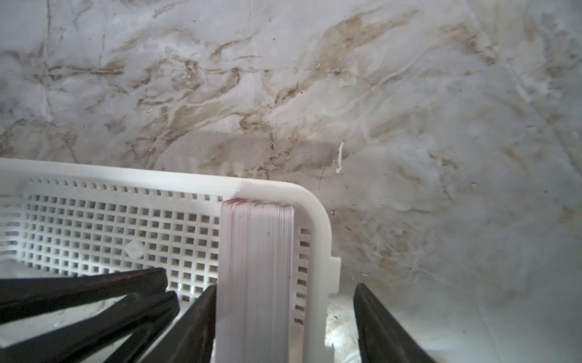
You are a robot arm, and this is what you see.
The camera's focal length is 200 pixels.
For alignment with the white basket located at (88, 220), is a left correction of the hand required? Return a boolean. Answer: True
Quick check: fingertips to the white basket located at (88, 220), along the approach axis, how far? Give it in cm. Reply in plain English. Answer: The white basket located at (88, 220) is 5.8 cm ahead.
